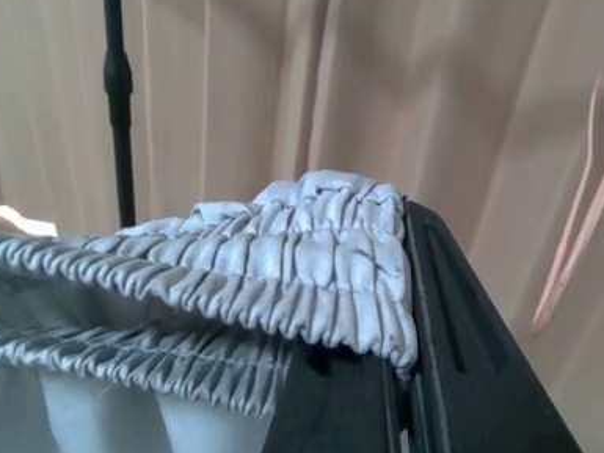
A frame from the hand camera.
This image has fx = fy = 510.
Operator: Is the spot at x=574, y=218 less than 300 mm from the camera?
A) Yes
B) No
Robot: B
Operator: Is the spot at x=207, y=22 less than 420 mm from the camera?
A) No
B) Yes
Robot: A
Operator: Is the spot at x=105, y=223 less than 2400 mm from the camera?
A) No
B) Yes
Robot: B
Operator: Is the spot at x=36, y=72 less than 500 mm from the camera?
A) Yes
B) No
Robot: B
Operator: Is the spot at x=325, y=28 less than 300 mm from the camera?
A) No
B) Yes
Robot: A
Operator: Is the spot at x=451, y=112 less than 1000 mm from the camera?
A) No
B) Yes
Robot: B
